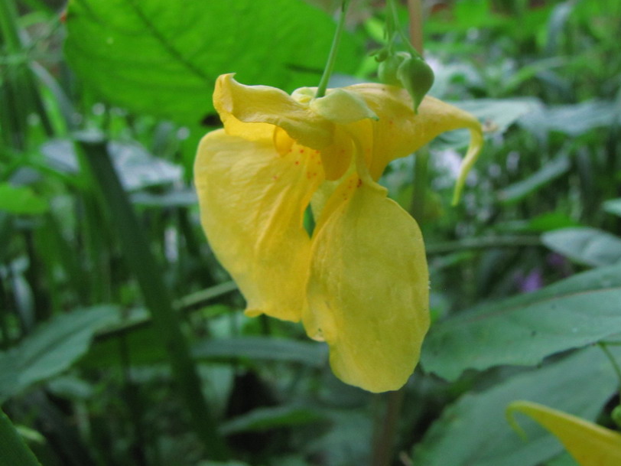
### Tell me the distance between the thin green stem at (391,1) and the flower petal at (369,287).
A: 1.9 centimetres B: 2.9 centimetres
B

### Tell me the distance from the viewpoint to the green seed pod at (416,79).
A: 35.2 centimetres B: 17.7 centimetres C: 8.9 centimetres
C

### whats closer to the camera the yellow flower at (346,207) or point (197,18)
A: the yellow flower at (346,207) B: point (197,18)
A

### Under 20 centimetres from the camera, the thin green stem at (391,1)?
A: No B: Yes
B

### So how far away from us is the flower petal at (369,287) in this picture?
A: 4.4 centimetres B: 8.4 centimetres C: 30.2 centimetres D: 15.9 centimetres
B

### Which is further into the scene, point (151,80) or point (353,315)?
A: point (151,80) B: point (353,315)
A

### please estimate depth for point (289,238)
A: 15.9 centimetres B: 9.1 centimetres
B

